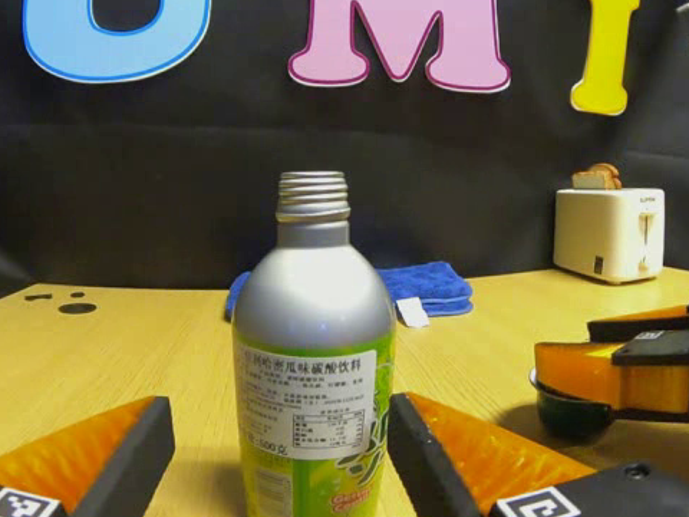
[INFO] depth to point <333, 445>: 14.5 cm
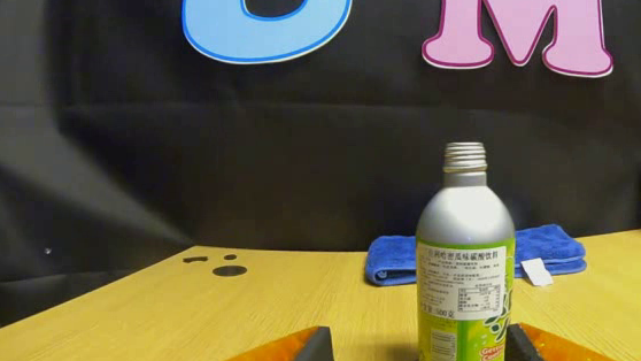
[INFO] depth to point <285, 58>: 47.7 cm
